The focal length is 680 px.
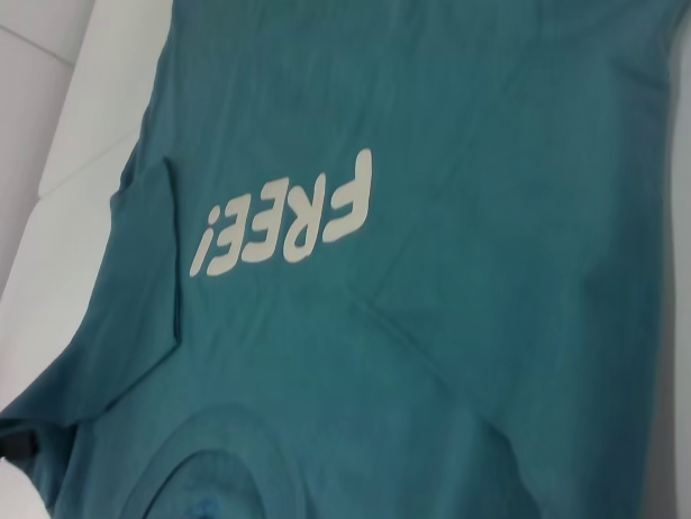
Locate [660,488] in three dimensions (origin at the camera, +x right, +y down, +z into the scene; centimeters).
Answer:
(9.8, 7.1, 21.2)

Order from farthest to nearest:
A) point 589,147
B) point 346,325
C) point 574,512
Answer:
point 346,325, point 589,147, point 574,512

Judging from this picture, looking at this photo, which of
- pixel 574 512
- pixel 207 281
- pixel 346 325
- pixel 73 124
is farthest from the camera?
pixel 73 124

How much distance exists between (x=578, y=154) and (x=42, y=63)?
94.4 centimetres

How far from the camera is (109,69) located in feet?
2.779

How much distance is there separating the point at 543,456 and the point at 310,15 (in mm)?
351

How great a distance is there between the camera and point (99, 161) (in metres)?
0.757

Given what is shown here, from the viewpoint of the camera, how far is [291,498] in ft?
1.029

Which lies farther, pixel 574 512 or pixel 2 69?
pixel 2 69

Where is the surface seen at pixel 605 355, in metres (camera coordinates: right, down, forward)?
(0.086, 0.032, 0.225)

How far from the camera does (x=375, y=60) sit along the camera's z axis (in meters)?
0.390

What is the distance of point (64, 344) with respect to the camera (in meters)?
0.647

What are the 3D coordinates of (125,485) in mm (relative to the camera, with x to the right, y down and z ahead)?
(-145, 149, 452)

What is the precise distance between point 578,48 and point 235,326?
0.248 meters

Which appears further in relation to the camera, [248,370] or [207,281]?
[207,281]

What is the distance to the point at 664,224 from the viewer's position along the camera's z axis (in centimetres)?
23.4

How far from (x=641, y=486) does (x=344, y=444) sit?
12.8 centimetres

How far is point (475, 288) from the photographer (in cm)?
27.5

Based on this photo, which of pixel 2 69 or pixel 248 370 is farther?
pixel 2 69

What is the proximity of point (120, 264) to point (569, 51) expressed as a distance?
428mm

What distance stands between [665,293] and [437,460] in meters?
0.102

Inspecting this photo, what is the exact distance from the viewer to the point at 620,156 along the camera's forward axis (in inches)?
9.67

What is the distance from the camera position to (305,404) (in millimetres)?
335
